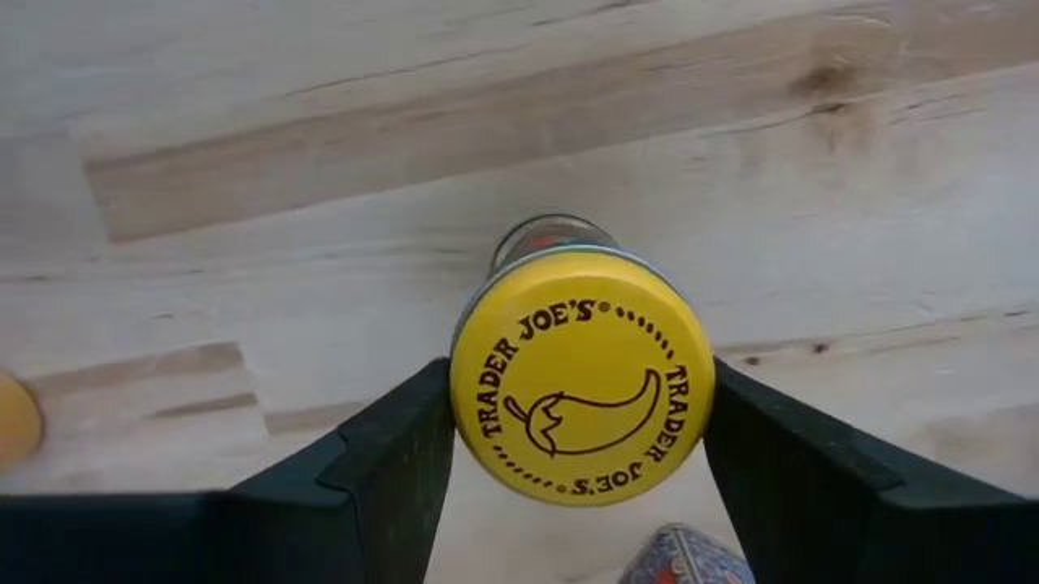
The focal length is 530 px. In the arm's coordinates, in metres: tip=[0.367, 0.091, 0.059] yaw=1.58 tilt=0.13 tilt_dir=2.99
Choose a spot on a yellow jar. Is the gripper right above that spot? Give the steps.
Yellow jar: at (582, 364)
Going straight down, the gripper lands at: (581, 384)
Error right in the picture ≈ -0.002 m
Error up in the picture ≈ 0.010 m
Picture right, in the arm's axes = (cos(yaw), sin(yaw)) = (cos(1.58), sin(1.58)) = (-0.009, 1.000)
Picture up, in the arm's axes = (-sin(yaw), cos(yaw)) = (-1.000, -0.009)
Move = error right * picture right + error up * picture up = -0.002 * (-0.009, 1.000) + 0.010 * (-1.000, -0.009) = (-0.010, -0.002) m
Target = tip + move = (0.367, 0.091) + (-0.010, -0.002) = (0.357, 0.089) m
Length of the move = sqrt((-0.010)^2 + (-0.002)^2) = 0.010 m
Lined up (within 0.02 m)? 0.010 < 0.02, so yes
